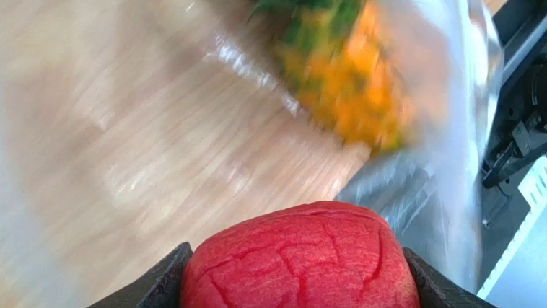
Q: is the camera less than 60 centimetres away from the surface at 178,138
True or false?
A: true
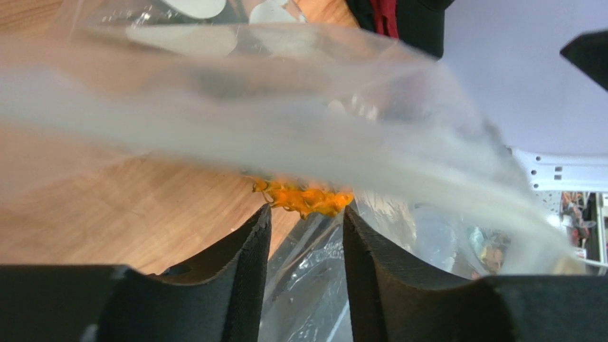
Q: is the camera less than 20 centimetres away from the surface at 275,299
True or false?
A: false
